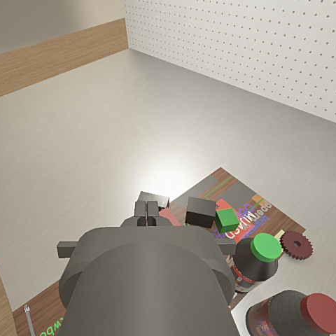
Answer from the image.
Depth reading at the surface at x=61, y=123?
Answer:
about 63.7 centimetres
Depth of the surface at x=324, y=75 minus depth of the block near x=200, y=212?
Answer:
about 21.2 centimetres
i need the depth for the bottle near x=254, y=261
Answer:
about 26.2 centimetres
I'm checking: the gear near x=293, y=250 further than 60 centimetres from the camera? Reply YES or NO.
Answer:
NO
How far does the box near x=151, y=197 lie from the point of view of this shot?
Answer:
about 41.4 centimetres
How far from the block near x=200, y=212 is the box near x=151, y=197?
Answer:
about 10.2 centimetres
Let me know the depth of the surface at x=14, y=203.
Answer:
about 43.6 centimetres
